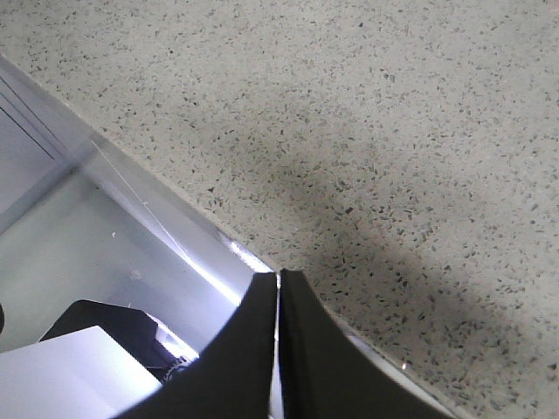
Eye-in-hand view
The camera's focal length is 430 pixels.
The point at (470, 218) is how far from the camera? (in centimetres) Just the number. 19.7
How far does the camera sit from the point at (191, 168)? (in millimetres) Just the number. 216
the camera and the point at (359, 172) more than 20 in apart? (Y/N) N
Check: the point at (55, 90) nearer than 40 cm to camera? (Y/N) Y
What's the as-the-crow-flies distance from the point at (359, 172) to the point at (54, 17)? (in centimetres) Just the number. 20.9
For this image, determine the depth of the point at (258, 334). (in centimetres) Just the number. 8.1
